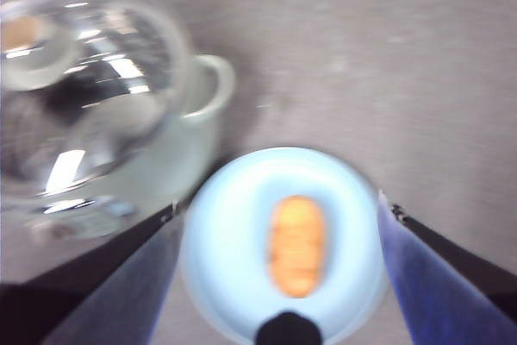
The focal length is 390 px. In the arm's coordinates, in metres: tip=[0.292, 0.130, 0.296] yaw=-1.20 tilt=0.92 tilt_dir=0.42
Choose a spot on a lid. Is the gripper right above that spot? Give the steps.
Lid: pixel (78, 96)
Spot straight below the gripper: (295, 315)
Error right in the image ~ -0.257 m
Error up in the image ~ 0.234 m
Image right, in the arm's axes = (cos(yaw), sin(yaw)) = (cos(-1.20), sin(-1.20)) = (0.362, -0.932)
Image up, in the arm's axes = (-sin(yaw), cos(yaw)) = (0.932, 0.362)
Move = error right * image right + error up * image up = -0.257 * (0.362, -0.932) + 0.234 * (0.932, 0.362) = (0.125, 0.324) m
Goal = tip + move = (0.292, 0.130) + (0.125, 0.324) = (0.417, 0.454) m
Length of the move = sqrt(0.125**2 + 0.324**2) = 0.347 m
Lined up (within 0.02 m)? 0.347 >= 0.02, so no
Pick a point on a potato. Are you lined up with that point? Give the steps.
Potato: pixel (297, 244)
Spot straight below the gripper: (295, 315)
Error right in the image ~ 0.003 m
Error up in the image ~ 0.050 m
Image right, in the arm's axes = (cos(yaw), sin(yaw)) = (cos(-1.20), sin(-1.20)) = (0.362, -0.932)
Image up, in the arm's axes = (-sin(yaw), cos(yaw)) = (0.932, 0.362)
Move = error right * image right + error up * image up = 0.003 * (0.362, -0.932) + 0.050 * (0.932, 0.362) = (0.048, 0.015) m
Goal = tip + move = (0.292, 0.130) + (0.048, 0.015) = (0.340, 0.145) m
Length of the move = sqrt(0.048**2 + 0.015**2) = 0.050 m
Lined up (within 0.02 m)? 0.050 >= 0.02, so no
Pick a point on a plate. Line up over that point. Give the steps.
Plate: pixel (225, 251)
Spot straight below the gripper: (295, 315)
Error right in the image ~ -0.072 m
Error up in the image ~ 0.059 m
Image right, in the arm's axes = (cos(yaw), sin(yaw)) = (cos(-1.20), sin(-1.20)) = (0.362, -0.932)
Image up, in the arm's axes = (-sin(yaw), cos(yaw)) = (0.932, 0.362)
Move = error right * image right + error up * image up = -0.072 * (0.362, -0.932) + 0.059 * (0.932, 0.362) = (0.029, 0.088) m
Goal = tip + move = (0.292, 0.130) + (0.029, 0.088) = (0.321, 0.218) m
Length of the move = sqrt(0.029**2 + 0.088**2) = 0.093 m
Already lined up (within 0.02 m)? 0.093 >= 0.02, so no
